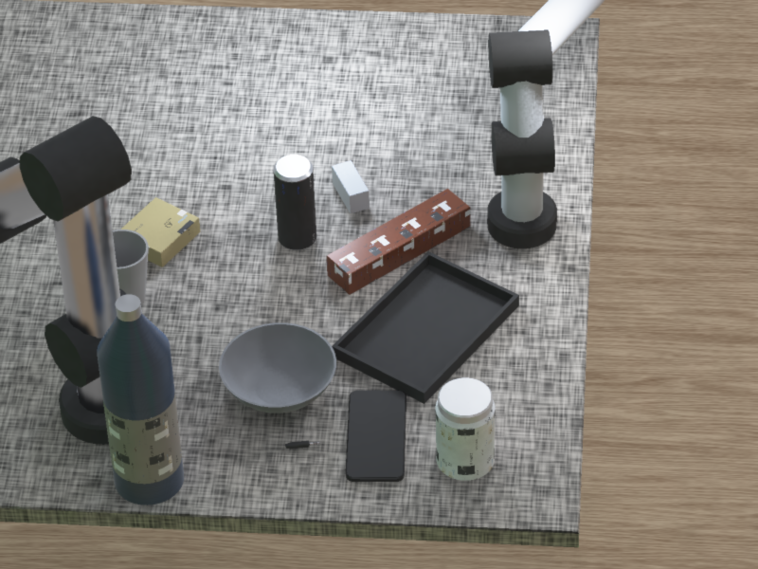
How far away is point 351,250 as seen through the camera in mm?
3838

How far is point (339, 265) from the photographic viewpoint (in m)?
3.819

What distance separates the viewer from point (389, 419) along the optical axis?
3657mm

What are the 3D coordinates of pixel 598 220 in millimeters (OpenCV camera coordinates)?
(393, -115, 5135)

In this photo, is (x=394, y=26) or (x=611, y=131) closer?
(x=394, y=26)

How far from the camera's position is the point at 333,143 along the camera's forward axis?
4.051m

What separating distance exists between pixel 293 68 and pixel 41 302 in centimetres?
57.8

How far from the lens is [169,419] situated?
137.54 inches

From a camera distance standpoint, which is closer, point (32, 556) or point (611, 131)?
point (32, 556)

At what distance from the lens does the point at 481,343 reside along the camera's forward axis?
3.759 meters

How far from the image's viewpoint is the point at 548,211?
3889mm

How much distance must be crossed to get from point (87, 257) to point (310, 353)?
40.1 cm

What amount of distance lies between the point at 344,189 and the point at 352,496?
0.536m

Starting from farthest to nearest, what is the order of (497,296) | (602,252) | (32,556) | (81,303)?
(602,252) > (32,556) > (497,296) > (81,303)

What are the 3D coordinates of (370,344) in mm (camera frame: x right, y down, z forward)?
(-11, 79, 3760)

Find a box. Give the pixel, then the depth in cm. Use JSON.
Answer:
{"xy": [351, 187], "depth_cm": 393.5}

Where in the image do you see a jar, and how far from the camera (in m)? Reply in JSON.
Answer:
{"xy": [465, 429], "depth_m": 3.517}

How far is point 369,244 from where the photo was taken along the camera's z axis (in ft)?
12.619

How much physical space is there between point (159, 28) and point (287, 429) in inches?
32.96
